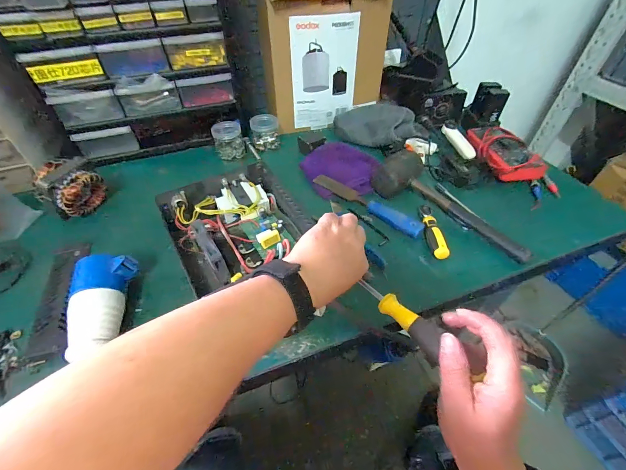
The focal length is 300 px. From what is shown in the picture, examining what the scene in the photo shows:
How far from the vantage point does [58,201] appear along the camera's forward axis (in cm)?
50.4

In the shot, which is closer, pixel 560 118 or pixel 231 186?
pixel 231 186

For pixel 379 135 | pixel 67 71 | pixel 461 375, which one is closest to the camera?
pixel 461 375

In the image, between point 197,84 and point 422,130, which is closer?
point 197,84

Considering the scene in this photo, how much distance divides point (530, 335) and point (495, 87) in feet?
3.225

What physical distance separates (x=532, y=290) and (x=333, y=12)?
145.0 cm

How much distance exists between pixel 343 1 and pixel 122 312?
67.1 centimetres

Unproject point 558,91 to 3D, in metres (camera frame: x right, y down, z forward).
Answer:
(1.055, -0.614, 1.276)

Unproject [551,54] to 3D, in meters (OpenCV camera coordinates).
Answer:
(1.038, -0.788, 1.294)

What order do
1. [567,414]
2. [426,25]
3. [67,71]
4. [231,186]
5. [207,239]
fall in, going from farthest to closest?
1. [567,414]
2. [426,25]
3. [67,71]
4. [231,186]
5. [207,239]

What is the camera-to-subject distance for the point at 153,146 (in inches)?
27.60

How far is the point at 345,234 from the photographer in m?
0.320

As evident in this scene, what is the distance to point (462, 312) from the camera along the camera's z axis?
26.3 cm

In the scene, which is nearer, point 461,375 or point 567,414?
point 461,375

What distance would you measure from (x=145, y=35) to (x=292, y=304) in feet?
1.948

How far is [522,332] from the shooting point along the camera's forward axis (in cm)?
118.9

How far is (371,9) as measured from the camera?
0.605m

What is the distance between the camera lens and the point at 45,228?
51.4cm

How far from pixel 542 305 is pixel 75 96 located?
5.956ft

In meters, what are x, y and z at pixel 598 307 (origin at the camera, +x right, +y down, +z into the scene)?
(1.186, 0.300, 1.232)

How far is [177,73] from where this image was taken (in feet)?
1.989

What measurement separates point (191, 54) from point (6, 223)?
0.460 m

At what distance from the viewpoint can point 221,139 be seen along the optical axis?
0.655 m
